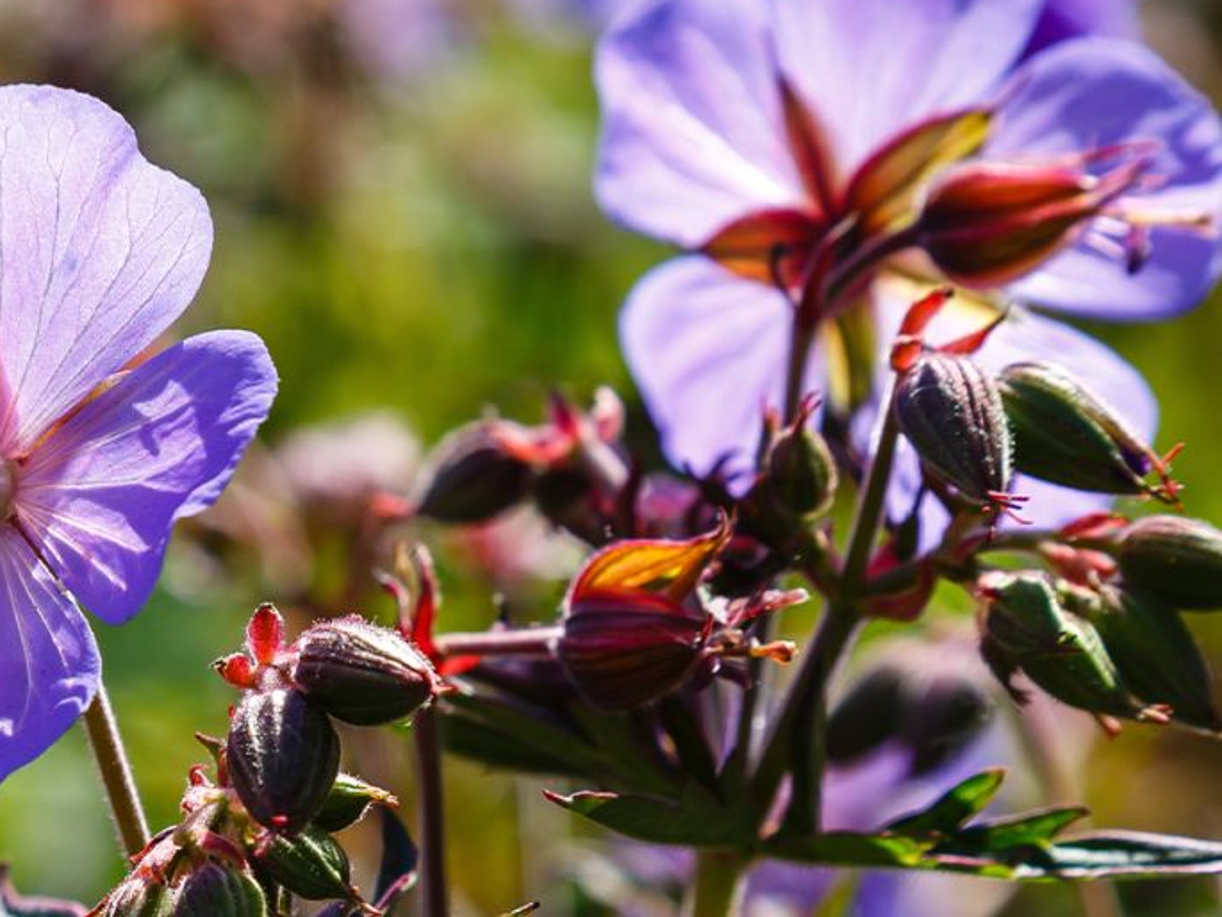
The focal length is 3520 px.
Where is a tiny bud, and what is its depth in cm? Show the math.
Pixel: (1074, 436)
Opposite edges: (996, 380), (1174, 496)
Size in pixels = √((1174 − 996)² + (496 − 380)²) = 212 px
Real size ≈ 1.2 cm
Distance from the camera = focal length × real size / size in pixels = 3520 × 1.2 / 212 = 19.9 cm
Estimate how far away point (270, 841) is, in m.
0.19
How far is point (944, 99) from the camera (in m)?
0.23
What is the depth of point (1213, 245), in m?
0.23
